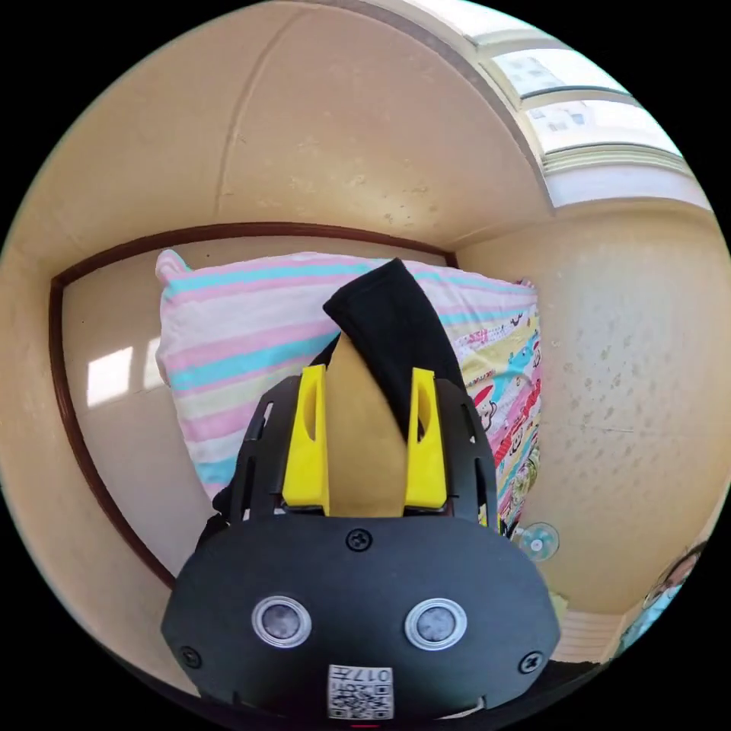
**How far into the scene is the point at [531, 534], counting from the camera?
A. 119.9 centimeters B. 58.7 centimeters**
A. 119.9 centimeters

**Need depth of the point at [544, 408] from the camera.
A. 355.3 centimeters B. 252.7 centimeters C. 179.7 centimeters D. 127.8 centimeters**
D. 127.8 centimeters

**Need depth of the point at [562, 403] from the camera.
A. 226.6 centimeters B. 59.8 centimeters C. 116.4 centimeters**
C. 116.4 centimeters

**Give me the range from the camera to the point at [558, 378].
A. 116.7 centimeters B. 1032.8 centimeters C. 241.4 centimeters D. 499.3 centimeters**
A. 116.7 centimeters

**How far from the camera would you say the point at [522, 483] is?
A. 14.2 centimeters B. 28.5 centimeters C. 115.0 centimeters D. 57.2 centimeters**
C. 115.0 centimeters

